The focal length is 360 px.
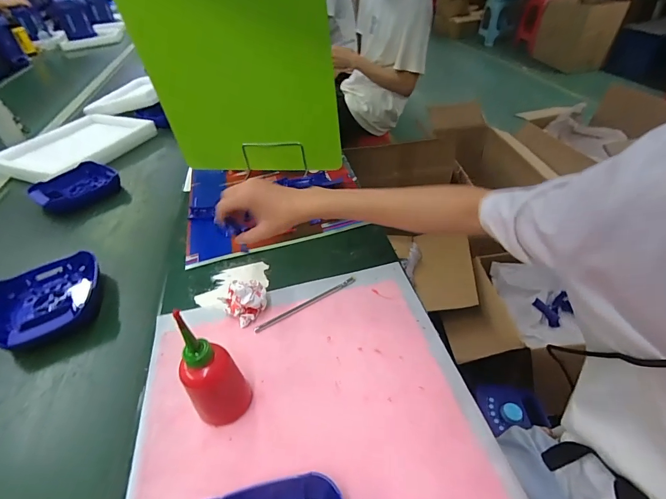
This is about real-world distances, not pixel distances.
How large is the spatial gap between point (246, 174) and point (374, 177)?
543 millimetres

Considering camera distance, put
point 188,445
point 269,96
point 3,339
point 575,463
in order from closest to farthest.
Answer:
point 188,445
point 575,463
point 3,339
point 269,96

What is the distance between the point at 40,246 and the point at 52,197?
130mm

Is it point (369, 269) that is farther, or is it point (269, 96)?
point (269, 96)

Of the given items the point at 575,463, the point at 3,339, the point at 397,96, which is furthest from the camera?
the point at 397,96

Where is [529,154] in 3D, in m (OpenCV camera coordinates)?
(0.807, -0.389, 1.493)

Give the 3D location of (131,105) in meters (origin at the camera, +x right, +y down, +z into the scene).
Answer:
(-0.690, -0.491, 1.242)

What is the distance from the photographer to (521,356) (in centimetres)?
96.8

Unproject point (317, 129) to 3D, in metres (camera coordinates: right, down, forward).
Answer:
(-0.039, -0.312, 0.940)

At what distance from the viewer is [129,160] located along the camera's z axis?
45.11 inches

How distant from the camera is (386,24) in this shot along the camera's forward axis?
57.51 inches

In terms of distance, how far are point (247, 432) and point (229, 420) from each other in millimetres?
25

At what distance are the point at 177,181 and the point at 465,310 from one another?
0.859 m

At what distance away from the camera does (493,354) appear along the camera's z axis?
39.01 inches

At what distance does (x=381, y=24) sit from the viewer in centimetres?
147.8

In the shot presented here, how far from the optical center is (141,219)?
799 millimetres

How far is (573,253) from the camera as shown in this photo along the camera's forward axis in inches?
11.97

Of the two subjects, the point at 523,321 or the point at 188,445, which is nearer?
the point at 188,445

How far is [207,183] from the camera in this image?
0.887 m

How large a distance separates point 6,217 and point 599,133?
201.6 centimetres

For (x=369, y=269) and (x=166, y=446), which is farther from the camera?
(x=369, y=269)

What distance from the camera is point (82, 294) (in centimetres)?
64.9

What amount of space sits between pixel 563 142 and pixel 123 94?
5.633ft
